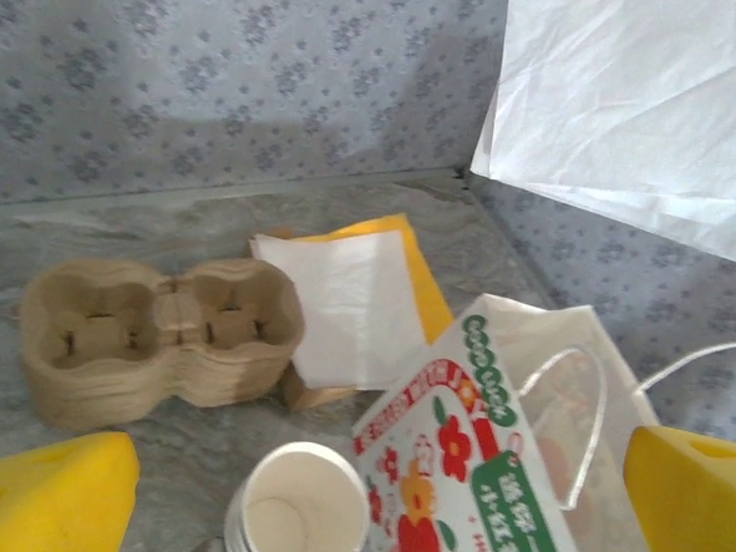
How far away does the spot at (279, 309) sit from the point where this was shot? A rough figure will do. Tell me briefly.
The depth of the spot at (279, 309) is 45 cm.
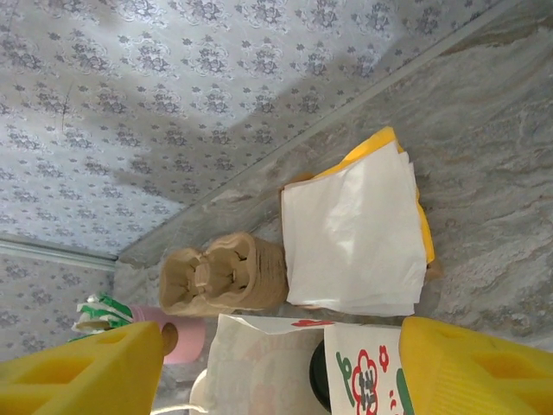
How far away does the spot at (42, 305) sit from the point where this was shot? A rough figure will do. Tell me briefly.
The depth of the spot at (42, 305) is 85 cm.
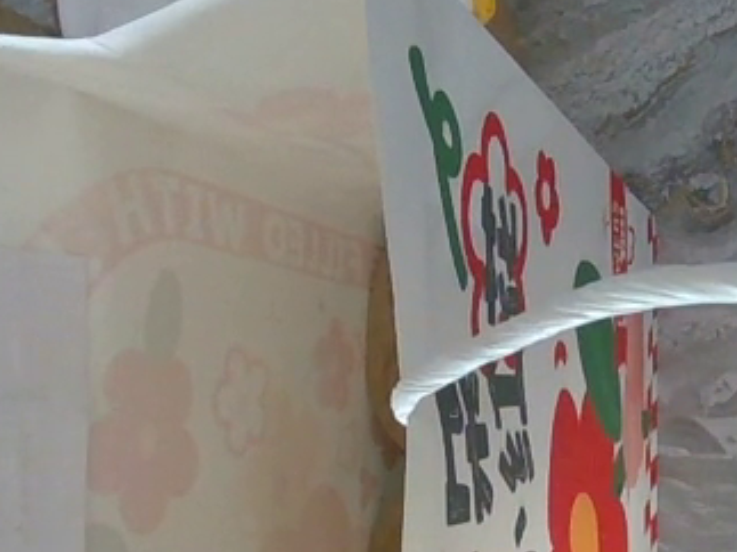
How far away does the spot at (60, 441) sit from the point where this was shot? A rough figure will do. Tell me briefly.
The depth of the spot at (60, 441) is 21 cm.
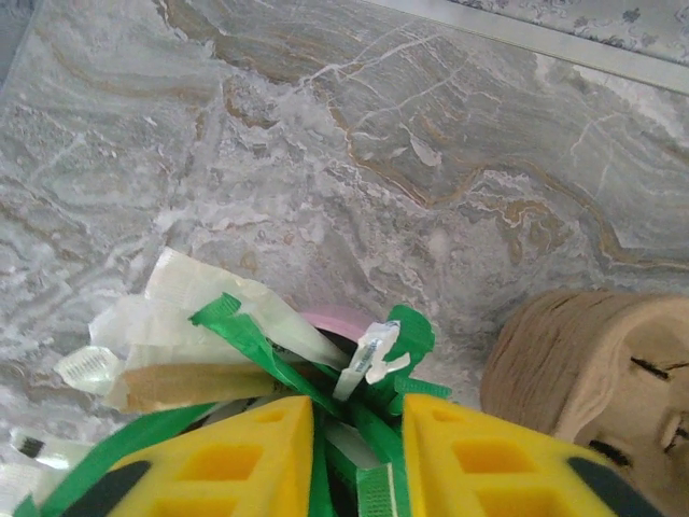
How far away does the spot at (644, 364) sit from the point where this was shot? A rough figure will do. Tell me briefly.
The depth of the spot at (644, 364) is 21 cm.
